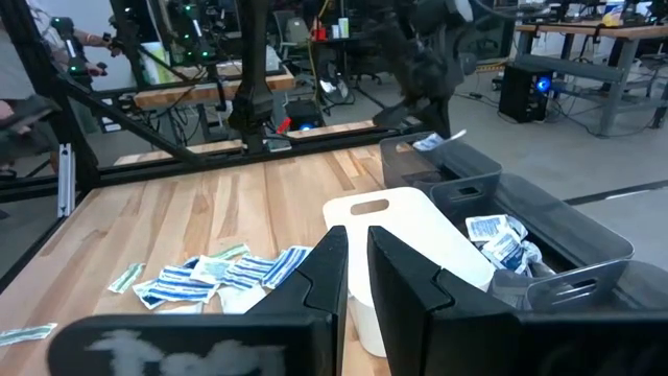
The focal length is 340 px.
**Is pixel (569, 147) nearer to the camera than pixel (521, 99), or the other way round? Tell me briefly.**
Pixel (569, 147).

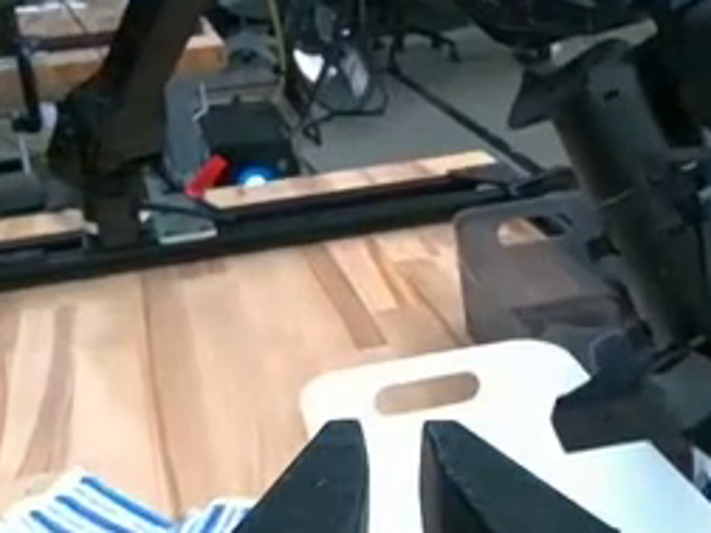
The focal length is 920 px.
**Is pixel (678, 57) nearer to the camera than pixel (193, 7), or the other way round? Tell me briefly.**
Pixel (678, 57).

